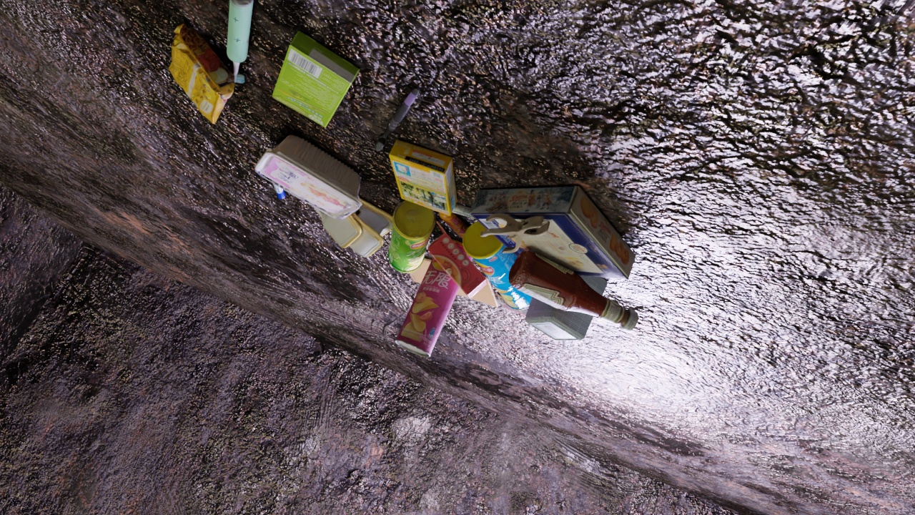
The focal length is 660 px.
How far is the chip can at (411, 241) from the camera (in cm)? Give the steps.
Opposite edges: (420, 205), (397, 271)
True size across the view ≈ 12.5 cm
Size in pixels = √((420 − 397)² + (271 − 205)²) = 70 px
Depth = focal length × true size / size in pixels = 660 × 12.5 / 70 = 117.9 cm
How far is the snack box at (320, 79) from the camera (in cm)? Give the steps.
Opposite edges: (283, 60), (344, 96)
True size across the view ≈ 9.2 cm
Size in pixels = √((344 − 283)² + (96 − 60)²) = 71 px
Depth = focal length × true size / size in pixels = 660 × 9.2 / 71 = 85.5 cm
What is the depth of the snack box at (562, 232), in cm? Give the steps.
Opposite edges: (475, 198), (635, 255)
True size across the view ≈ 24.7 cm
Size in pixels = √((635 − 475)² + (255 − 198)²) = 170 px
Depth = focal length × true size / size in pixels = 660 × 24.7 / 170 = 95.9 cm
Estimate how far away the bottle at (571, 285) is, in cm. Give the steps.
Opposite edges: (513, 265), (634, 327)
True size across the view ≈ 20.6 cm
Size in pixels = √((634 − 513)² + (327 − 265)²) = 136 px
Depth = focal length × true size / size in pixels = 660 × 20.6 / 136 = 100.0 cm
